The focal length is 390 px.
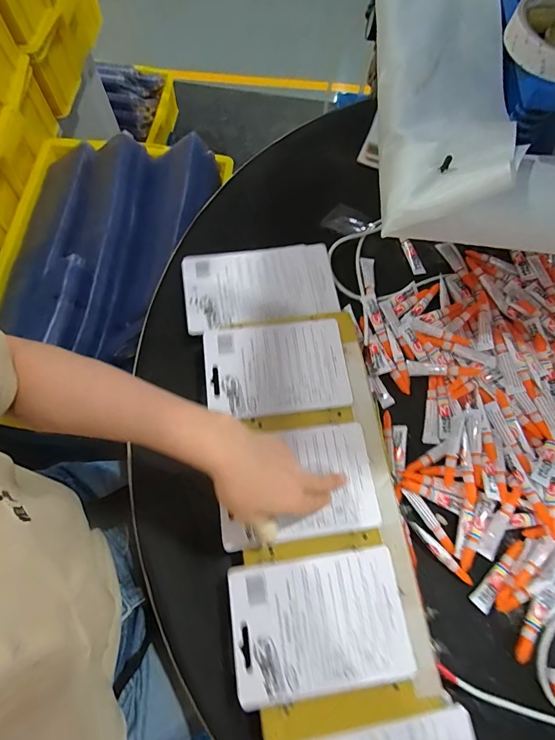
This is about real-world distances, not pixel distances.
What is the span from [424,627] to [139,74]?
162.8cm

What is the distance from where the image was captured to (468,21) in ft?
1.406

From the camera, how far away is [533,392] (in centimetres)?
47.2

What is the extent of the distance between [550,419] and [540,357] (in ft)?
0.270

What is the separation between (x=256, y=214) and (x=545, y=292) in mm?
435

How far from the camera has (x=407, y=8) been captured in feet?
1.500

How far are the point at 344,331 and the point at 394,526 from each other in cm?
22.6

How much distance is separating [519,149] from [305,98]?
1.649 meters

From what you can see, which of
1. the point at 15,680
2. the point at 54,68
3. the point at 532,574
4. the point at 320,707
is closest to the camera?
the point at 15,680

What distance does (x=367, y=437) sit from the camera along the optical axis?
434mm

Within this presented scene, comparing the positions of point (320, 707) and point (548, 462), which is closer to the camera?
point (320, 707)

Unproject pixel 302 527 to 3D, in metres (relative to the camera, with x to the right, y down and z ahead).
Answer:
(0.026, 0.162, 0.396)

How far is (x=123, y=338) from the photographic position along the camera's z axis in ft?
1.906

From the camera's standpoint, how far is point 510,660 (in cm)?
40.3

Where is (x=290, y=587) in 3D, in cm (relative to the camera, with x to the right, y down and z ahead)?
(1.2, 21.5, 38.0)

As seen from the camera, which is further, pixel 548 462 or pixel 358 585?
pixel 548 462

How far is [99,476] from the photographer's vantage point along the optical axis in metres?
0.507

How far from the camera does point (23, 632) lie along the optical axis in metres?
0.192

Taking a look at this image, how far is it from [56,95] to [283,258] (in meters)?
0.652

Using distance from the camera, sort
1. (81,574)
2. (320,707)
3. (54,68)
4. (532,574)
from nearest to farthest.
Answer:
1. (81,574)
2. (320,707)
3. (532,574)
4. (54,68)

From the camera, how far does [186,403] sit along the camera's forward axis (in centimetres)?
31.7

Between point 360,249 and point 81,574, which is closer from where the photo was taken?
point 81,574

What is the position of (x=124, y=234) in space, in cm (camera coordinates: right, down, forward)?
(-25.6, -22.8, 64.4)
